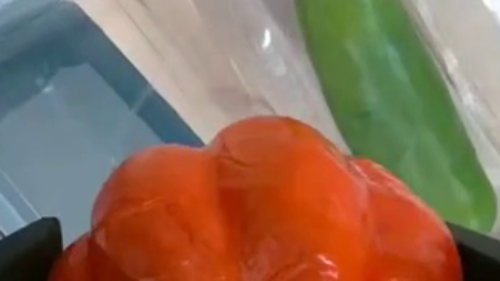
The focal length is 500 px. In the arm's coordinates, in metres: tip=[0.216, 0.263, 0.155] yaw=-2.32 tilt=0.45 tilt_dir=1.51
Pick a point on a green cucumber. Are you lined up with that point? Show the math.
Green cucumber: at (390, 76)
Where the gripper would land: (246, 237)
Offset right in the image: about 0.028 m
Offset up in the image: about -0.024 m (measured parallel to the ground, though from here the point appears above the landing spot)
Image right, in the arm's axes = (cos(yaw), sin(yaw)) = (cos(-2.32), sin(-2.32)) = (-0.681, -0.732)
Image up, in the arm's axes = (-sin(yaw), cos(yaw)) = (0.732, -0.681)
Move = offset right * image right + offset up * image up = 0.028 * (-0.681, -0.732) + (-0.024) * (0.732, -0.681) = (-0.037, -0.004) m
Goal = tip + move = (0.216, 0.263) + (-0.037, -0.004) = (0.179, 0.259) m
Distance to move = sqrt((-0.037)^2 + (-0.004)^2) = 0.037 m
Lined up (within 0.02 m)? 0.037 >= 0.02, so no
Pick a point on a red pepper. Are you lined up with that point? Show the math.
Red pepper: at (252, 244)
Where the gripper would land: (246, 237)
Offset right in the image: about 0.007 m
Offset up in the image: about 0.026 m
Image right, in the arm's axes = (cos(yaw), sin(yaw)) = (cos(-2.32), sin(-2.32)) = (-0.681, -0.732)
Image up, in the arm's axes = (-sin(yaw), cos(yaw)) = (0.732, -0.681)
Move = offset right * image right + offset up * image up = 0.007 * (-0.681, -0.732) + 0.026 * (0.732, -0.681) = (0.014, -0.023) m
Goal = tip + move = (0.216, 0.263) + (0.014, -0.023) = (0.230, 0.240) m
Distance to move = sqrt(0.014^2 + (-0.023)^2) = 0.027 m
Lined up (within 0.02 m)? 0.027 >= 0.02, so no
